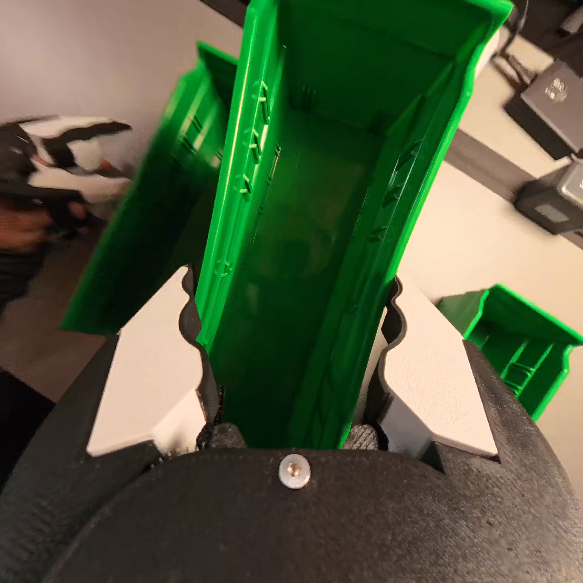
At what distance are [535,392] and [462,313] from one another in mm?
102

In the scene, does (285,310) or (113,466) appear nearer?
(113,466)

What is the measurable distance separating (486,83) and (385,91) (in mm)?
312

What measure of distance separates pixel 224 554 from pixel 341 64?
0.217m

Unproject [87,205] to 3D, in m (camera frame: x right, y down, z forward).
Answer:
(-0.219, -0.092, 0.288)

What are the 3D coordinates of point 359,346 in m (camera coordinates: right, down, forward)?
(0.035, 0.029, 0.138)

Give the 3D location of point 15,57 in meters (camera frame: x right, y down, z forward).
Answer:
(-0.371, -0.315, 0.361)

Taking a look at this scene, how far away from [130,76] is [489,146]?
49.2cm

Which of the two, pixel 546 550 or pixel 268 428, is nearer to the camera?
pixel 546 550

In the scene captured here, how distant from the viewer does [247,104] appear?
0.132 metres

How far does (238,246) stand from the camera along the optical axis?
177mm

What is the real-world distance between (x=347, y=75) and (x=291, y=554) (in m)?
0.218

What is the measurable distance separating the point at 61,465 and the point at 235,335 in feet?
0.556

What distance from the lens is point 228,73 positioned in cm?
24.7

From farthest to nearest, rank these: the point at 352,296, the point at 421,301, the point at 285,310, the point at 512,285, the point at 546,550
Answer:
the point at 512,285 > the point at 285,310 > the point at 352,296 > the point at 421,301 > the point at 546,550

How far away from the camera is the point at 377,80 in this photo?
160 mm

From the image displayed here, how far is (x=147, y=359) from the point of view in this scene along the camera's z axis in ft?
0.256

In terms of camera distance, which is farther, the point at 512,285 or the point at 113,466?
the point at 512,285

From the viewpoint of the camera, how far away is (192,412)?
6.8 centimetres

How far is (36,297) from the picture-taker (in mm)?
369

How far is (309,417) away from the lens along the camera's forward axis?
7.52 inches

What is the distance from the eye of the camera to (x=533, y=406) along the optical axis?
0.848ft

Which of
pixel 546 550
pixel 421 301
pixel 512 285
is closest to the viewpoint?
pixel 546 550
